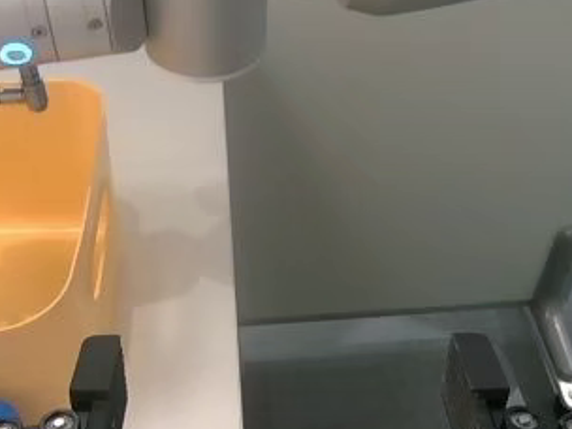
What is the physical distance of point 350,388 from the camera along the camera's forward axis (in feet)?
4.12

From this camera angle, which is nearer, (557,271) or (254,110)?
(254,110)

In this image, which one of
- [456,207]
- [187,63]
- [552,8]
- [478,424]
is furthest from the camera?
[456,207]

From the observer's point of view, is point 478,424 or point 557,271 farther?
point 557,271

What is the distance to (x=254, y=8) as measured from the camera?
32.7 centimetres

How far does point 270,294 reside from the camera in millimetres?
1191

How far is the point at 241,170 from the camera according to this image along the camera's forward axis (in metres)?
1.01

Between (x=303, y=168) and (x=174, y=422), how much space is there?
639mm

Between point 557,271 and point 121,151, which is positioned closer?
point 121,151

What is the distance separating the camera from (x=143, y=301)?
1.595ft

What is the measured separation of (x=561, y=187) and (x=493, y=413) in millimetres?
1032

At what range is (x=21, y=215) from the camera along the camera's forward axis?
488 millimetres

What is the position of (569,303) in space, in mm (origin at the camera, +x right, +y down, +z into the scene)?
(537, 171, 1411)

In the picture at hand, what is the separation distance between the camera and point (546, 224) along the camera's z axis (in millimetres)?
1168

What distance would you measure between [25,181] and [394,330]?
0.99 m

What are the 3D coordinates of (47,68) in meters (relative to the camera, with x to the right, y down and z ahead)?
(-0.221, -0.135, 0.692)

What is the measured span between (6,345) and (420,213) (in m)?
0.86

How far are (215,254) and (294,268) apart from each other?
2.096ft

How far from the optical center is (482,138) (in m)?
1.03

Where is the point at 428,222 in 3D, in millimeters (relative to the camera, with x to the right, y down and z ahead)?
(214, 15, 1129)

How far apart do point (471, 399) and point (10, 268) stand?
0.39m

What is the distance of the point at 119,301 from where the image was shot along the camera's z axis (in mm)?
483

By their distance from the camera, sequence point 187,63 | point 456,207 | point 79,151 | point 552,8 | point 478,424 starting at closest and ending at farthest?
point 478,424 → point 187,63 → point 79,151 → point 552,8 → point 456,207
